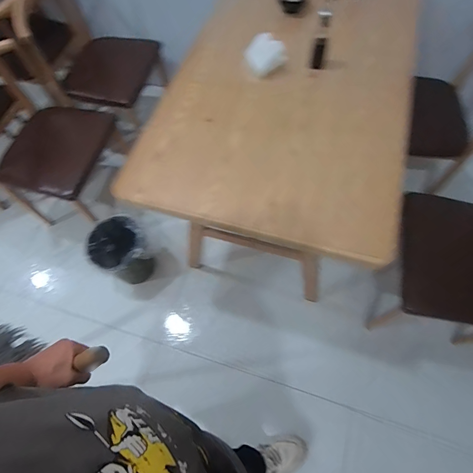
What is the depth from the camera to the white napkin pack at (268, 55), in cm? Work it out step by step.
Edges: (247, 65), (283, 43)
Real size across the line of sight: about 12.4 cm
Size in pixels = sqrt((283 - 247)^2 + (65 - 43)^2) = 42 px
Focal length: about 320 px
Depth = focal length * real size / size in pixels = 320 * 12.4 / 42 = 94.5 cm
